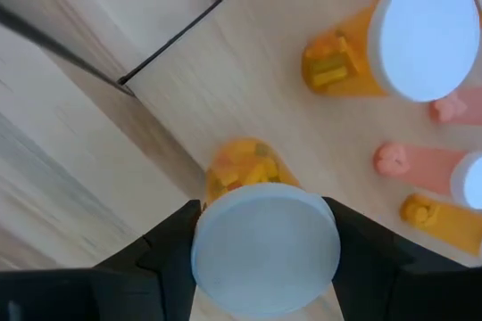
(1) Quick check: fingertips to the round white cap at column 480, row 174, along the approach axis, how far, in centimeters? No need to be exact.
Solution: 2 cm
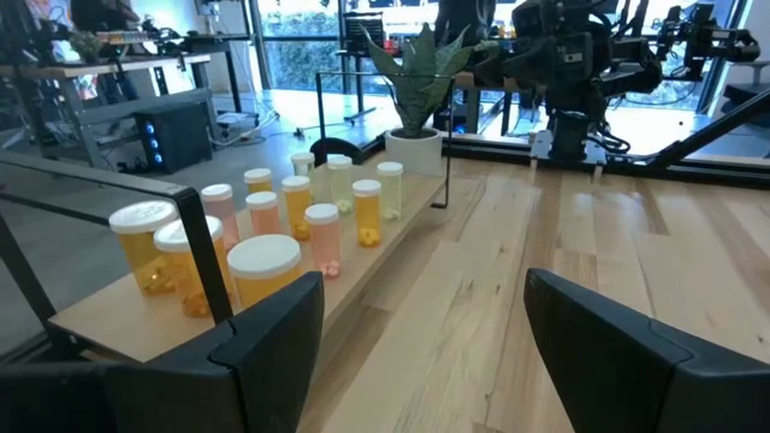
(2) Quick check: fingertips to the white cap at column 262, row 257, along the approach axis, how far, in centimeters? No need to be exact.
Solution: 13 cm
